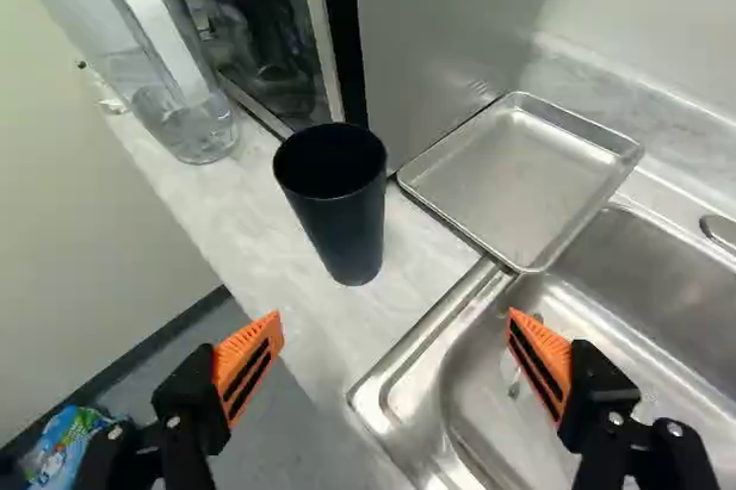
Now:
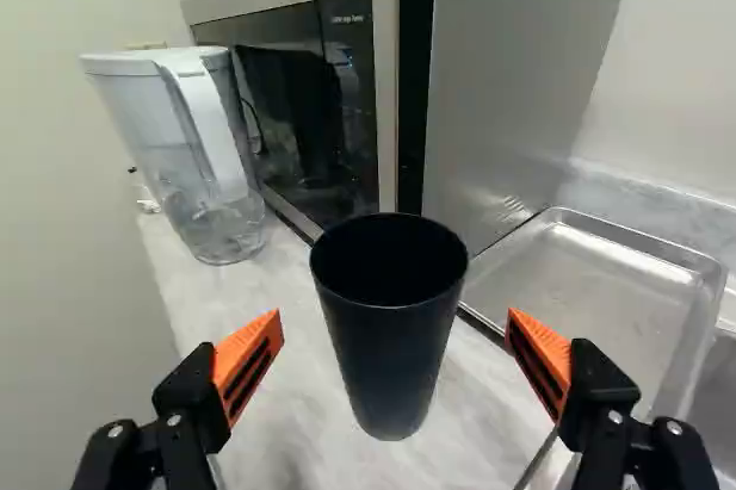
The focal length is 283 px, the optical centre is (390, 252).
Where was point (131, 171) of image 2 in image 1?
[81, 66]
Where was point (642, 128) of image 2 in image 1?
[606, 0]
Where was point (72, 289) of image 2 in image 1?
[66, 194]
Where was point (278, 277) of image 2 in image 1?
[255, 173]
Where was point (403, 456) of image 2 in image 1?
[363, 292]
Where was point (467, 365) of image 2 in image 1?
[411, 236]
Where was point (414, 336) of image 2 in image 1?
[348, 215]
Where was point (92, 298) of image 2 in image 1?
[88, 201]
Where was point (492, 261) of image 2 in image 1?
[444, 150]
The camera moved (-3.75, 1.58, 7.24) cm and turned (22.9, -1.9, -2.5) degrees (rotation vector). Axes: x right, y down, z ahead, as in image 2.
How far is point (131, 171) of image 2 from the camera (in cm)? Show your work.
Match in image 1: (81, 66)
Lens distortion: too large to triangulate
Estimated depth ≈ 56.7 cm
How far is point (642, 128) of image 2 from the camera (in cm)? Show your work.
Match in image 1: (606, 0)
Lens distortion: too large to triangulate
Estimated depth ≈ 40.6 cm
